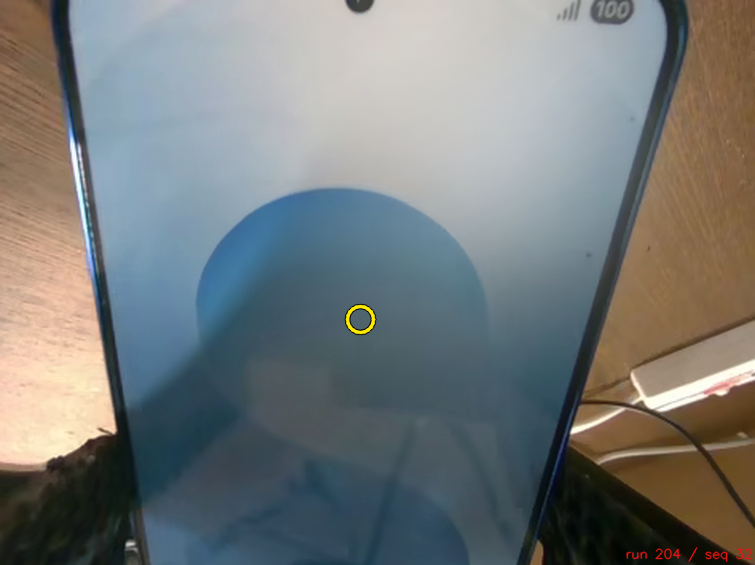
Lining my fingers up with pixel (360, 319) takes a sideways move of 0.3 cm to the right.
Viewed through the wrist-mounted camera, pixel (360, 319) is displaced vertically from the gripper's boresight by 3.6 cm up.
